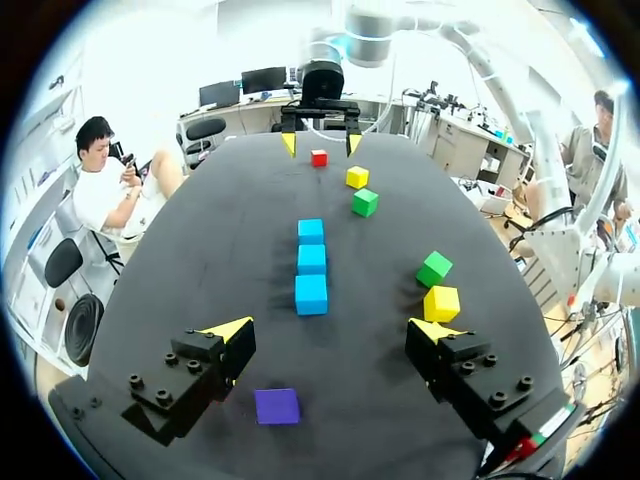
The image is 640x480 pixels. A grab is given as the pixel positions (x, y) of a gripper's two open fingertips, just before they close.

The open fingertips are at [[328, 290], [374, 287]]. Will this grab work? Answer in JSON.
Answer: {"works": false, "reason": "finger_hits_object"}

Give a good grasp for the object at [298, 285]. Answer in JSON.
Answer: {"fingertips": [[286, 300], [336, 299]]}

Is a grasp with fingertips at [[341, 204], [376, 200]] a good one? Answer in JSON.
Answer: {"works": true}

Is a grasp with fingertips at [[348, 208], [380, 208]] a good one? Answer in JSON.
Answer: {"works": true}

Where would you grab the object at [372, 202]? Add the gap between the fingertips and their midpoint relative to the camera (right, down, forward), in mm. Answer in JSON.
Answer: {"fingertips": [[351, 201], [377, 213]], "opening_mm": 52, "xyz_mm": [56, -61, 336]}

